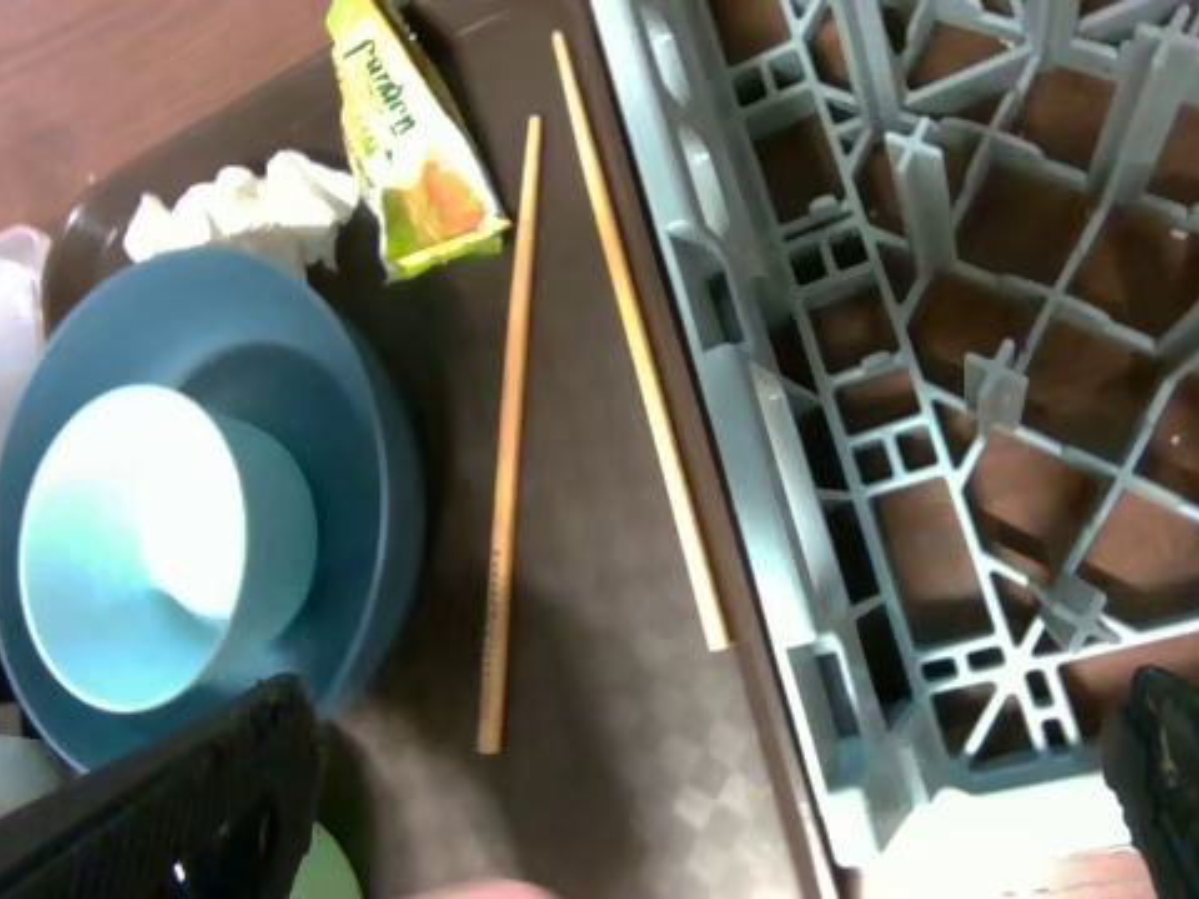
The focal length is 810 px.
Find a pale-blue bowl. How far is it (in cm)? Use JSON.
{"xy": [148, 535], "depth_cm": 33.6}
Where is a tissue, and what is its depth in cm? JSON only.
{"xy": [238, 211], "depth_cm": 34.0}
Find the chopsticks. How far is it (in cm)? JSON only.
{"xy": [513, 450], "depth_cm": 29.8}
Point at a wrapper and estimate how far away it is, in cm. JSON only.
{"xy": [413, 151], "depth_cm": 30.7}
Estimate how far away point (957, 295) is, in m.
0.250
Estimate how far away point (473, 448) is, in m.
0.305
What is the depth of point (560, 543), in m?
0.290
